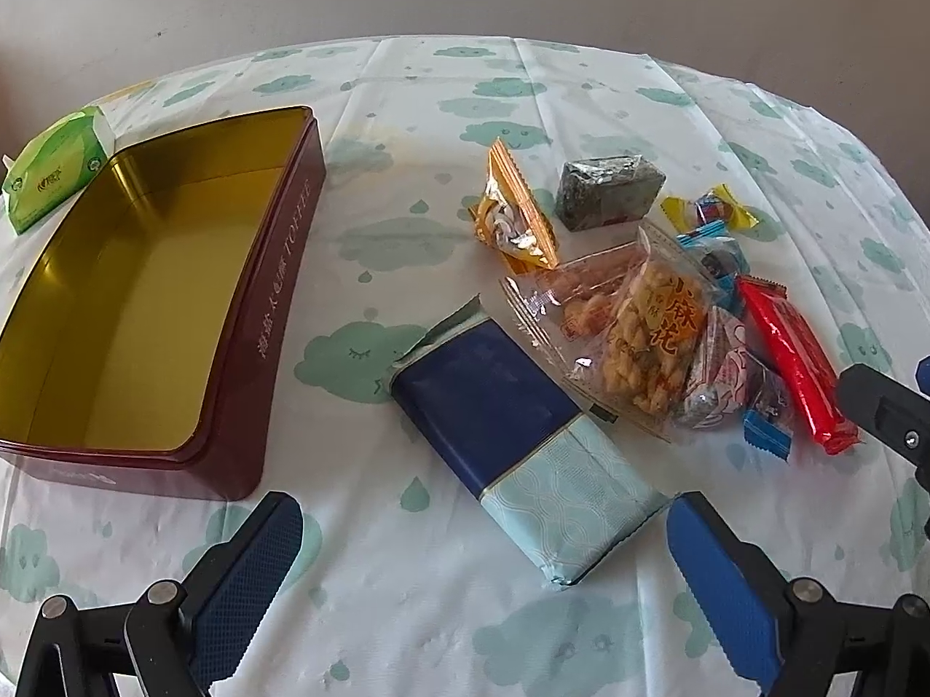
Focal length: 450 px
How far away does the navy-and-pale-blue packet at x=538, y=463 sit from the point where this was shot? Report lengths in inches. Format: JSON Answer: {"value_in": 6.5}
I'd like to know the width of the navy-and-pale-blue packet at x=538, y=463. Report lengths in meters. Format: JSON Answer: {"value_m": 0.054}
